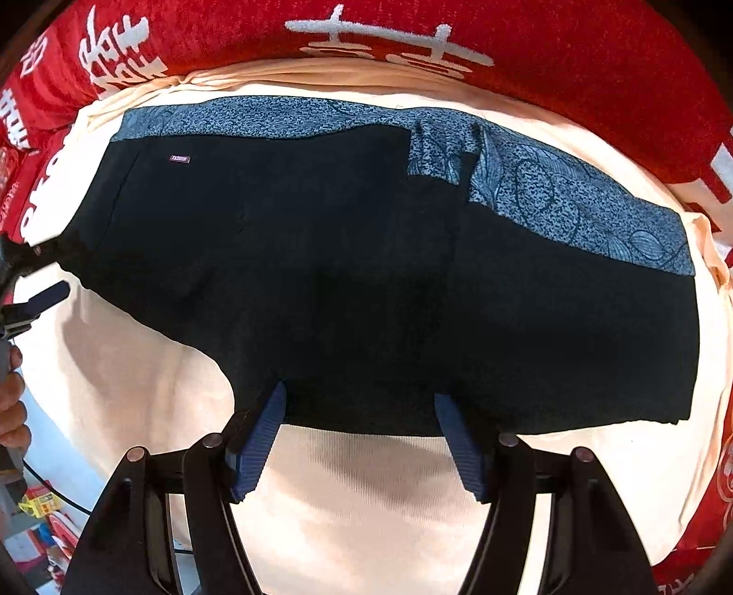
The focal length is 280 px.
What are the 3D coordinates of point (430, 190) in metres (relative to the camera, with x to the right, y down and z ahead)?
(0.038, -0.063, 0.155)

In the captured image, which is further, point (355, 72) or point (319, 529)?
point (355, 72)

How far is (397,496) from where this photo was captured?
5.07 inches

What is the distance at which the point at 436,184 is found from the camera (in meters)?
0.156

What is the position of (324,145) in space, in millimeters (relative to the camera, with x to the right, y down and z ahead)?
(-27, -101, 169)

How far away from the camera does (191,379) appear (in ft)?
0.539

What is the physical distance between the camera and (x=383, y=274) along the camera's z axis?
5.70 inches

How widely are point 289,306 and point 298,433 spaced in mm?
70

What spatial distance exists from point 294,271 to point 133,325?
0.494 ft

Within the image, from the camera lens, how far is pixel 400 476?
13.1 cm

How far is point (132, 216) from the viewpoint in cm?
17.0

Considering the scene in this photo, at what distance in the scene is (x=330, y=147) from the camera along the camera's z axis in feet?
0.553

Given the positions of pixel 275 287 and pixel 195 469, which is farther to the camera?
pixel 275 287

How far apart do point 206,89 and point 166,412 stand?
31.2 cm

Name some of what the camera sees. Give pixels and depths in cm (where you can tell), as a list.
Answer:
- black pants (347,273): 14.8 cm
- cream cloth (366,504): 12.9 cm
- blue patterned lining band (573,204)

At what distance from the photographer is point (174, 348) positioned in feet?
0.549

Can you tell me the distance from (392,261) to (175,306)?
0.147m
